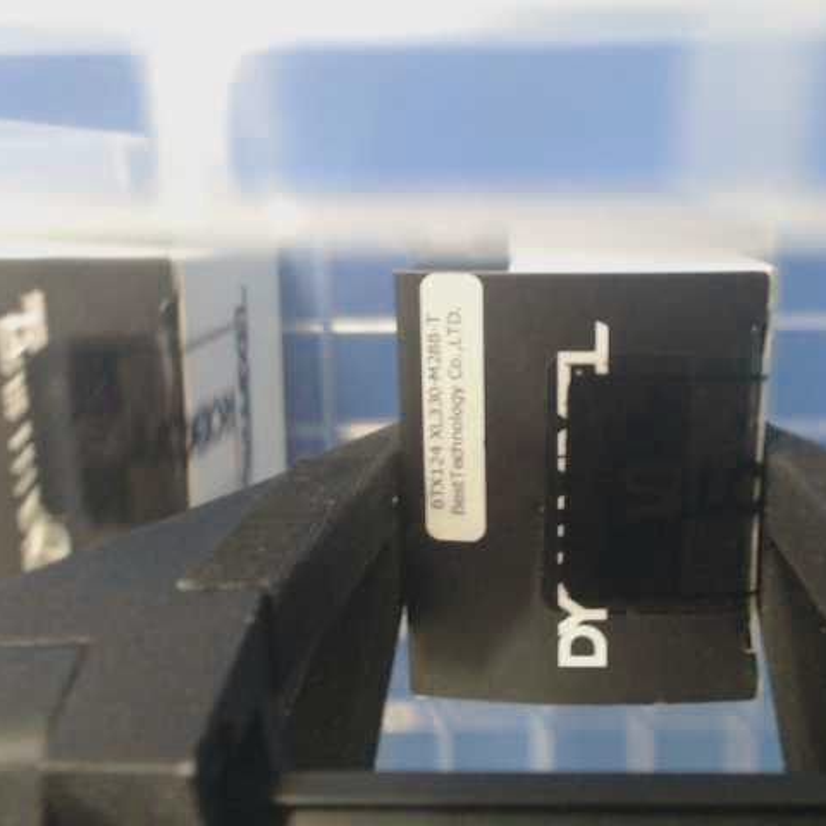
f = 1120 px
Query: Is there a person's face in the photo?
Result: No
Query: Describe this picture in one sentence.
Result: A black box with white lettering and a white label sits between the dark jaws of a gripper, with a similar box to the left and a blurry blue and white background.
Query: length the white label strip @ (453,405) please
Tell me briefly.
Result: At its longest, the white label strip @ (453,405) measures roughly 3.4cm.
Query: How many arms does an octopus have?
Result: Eight
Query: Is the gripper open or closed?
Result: Open, around a box
